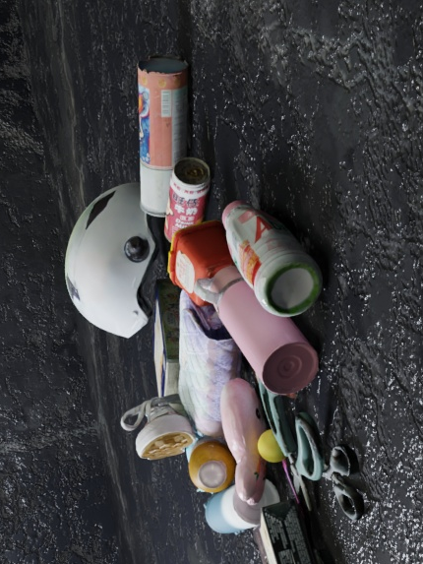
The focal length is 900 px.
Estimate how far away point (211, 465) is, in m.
1.24
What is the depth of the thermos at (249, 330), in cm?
101.1
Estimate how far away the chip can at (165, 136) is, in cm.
126.8
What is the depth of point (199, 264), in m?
1.13
